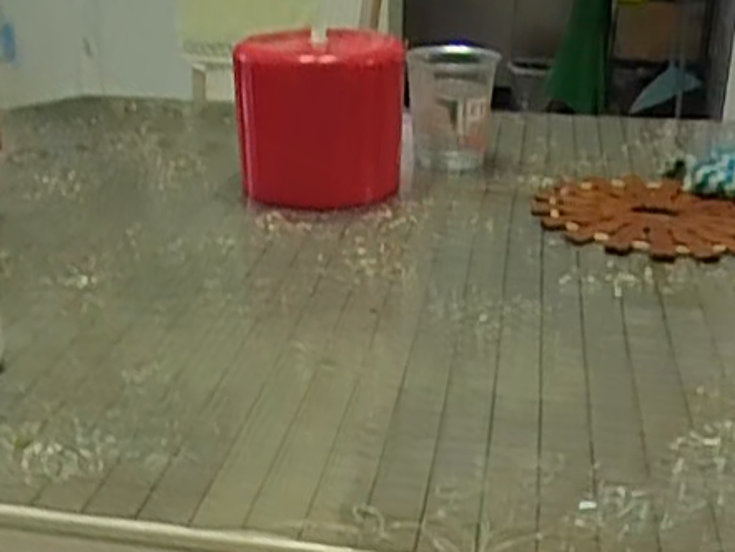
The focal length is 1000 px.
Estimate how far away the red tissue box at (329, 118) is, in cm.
87.8
